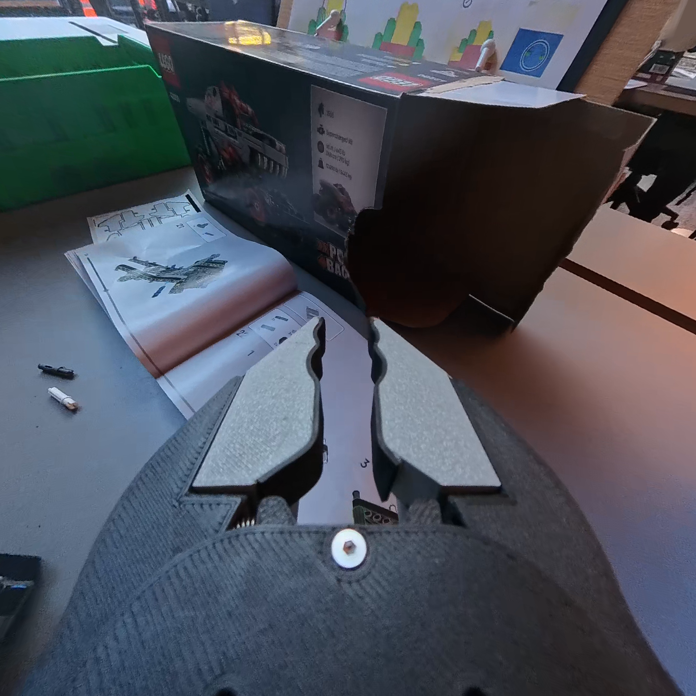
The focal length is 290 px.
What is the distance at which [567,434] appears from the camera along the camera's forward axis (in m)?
0.186

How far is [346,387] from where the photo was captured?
199 mm

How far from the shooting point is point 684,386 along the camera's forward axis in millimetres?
212

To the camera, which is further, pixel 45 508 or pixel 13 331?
pixel 13 331

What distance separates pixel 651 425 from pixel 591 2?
0.275 metres

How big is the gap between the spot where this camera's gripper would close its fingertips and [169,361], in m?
0.130

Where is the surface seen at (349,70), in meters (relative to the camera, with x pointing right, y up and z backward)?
(0.001, 0.155, -0.163)

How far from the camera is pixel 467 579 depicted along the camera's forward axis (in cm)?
4.6

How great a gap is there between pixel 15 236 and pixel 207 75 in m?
0.255

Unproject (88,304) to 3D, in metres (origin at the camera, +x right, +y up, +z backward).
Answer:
(-0.212, 0.036, -0.239)

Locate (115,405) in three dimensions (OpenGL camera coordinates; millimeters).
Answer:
(-148, -37, -186)

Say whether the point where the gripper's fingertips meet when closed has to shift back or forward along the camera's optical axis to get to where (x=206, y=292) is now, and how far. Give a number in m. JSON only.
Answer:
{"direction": "forward", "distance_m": 0.060}

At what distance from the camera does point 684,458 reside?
18.0cm

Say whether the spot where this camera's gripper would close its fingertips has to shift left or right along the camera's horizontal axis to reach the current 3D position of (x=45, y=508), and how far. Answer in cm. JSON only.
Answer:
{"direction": "left", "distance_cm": 15.6}

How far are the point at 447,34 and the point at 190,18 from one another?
193.66 inches

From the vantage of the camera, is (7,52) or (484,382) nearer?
(484,382)

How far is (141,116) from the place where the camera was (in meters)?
0.332

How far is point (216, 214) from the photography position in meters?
0.329

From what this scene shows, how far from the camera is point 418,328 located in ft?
0.776

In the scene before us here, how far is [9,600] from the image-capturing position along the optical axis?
10.9 cm

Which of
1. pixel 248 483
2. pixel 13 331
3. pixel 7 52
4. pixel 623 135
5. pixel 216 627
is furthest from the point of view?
pixel 7 52

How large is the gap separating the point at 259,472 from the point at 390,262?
22.8cm

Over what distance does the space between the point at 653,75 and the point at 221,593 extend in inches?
70.09

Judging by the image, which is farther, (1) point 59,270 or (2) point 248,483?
(1) point 59,270

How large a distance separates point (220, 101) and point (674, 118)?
1619mm

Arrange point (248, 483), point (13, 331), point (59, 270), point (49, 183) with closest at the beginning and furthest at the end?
point (248, 483) → point (13, 331) → point (59, 270) → point (49, 183)

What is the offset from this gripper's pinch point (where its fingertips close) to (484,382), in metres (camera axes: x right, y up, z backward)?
(0.097, -0.039, -0.055)
